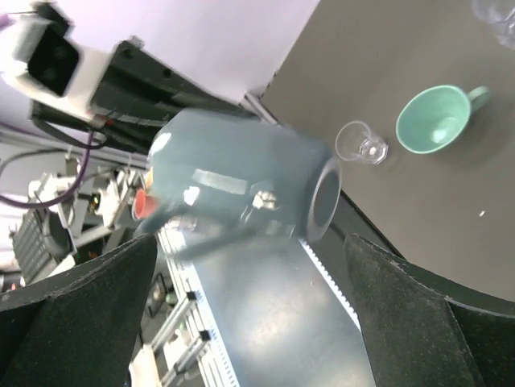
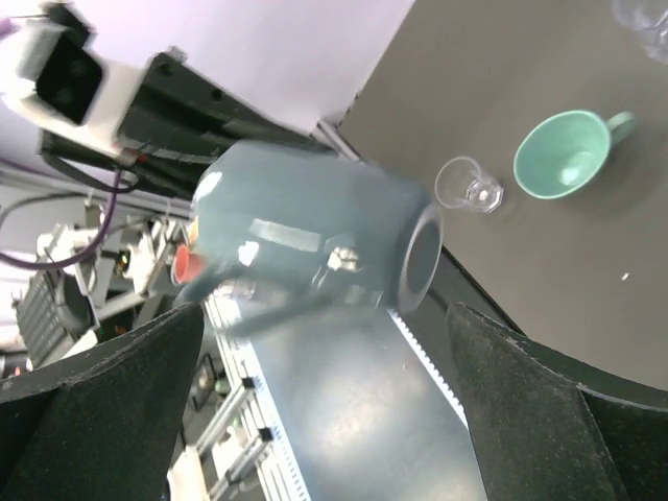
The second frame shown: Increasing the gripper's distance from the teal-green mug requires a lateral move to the left.
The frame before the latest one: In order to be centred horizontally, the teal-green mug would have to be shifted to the left.
